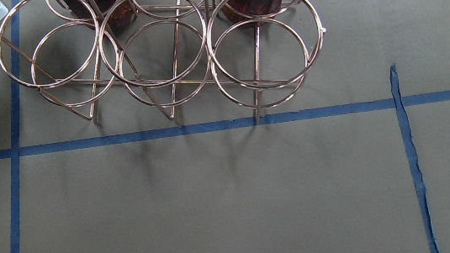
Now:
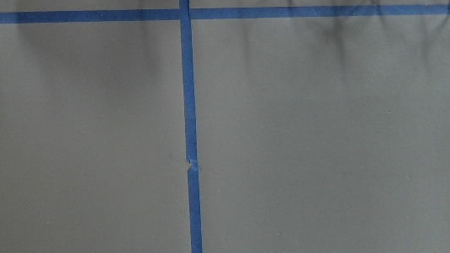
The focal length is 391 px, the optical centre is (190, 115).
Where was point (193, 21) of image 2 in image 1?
[21, 158]
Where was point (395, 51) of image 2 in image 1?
[202, 166]
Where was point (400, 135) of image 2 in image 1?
[213, 250]
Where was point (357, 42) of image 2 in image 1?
[165, 161]
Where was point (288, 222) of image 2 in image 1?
out of view
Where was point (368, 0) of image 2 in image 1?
[173, 123]
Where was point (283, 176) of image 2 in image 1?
out of view
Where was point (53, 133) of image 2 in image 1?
out of view
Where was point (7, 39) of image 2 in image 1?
out of view
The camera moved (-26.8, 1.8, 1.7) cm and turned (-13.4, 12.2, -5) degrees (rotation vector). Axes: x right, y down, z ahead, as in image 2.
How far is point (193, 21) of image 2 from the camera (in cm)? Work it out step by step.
In image 1: (21, 158)
Lens distortion: small
Without the rotation = (21, 158) rotated by (13.4, -12.2, 5) degrees = (-91, 44)
Shift in x = -91 - 193 = -284 px
Pixels from centre = -91 - 190 = -281 px
Depth = (focal length × move right - pixels from centre × move ahead) / shift = (391 × (-26.8) - (-281) × 1.7) / (-284) = (-10478.8 - (-477.7)) / (-284) = -10001.1 / (-284) = 35.2 cm
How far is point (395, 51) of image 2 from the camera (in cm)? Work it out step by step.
In image 1: (202, 166)
Lens distortion: small
Without the rotation = (202, 166) rotated by (13.4, -12.2, 5) degrees = (117, 71)
Shift in x = 117 - 395 = -278 px
Pixels from centre = 117 - 190 = -73 px
Depth = (focal length × move right - pixels from centre × move ahead) / shift = (391 × (-26.8) - (-73) × 1.7) / (-278) = (-10478.8 - (-124.1)) / (-278) = -10354.7 / (-278) = 37.2 cm
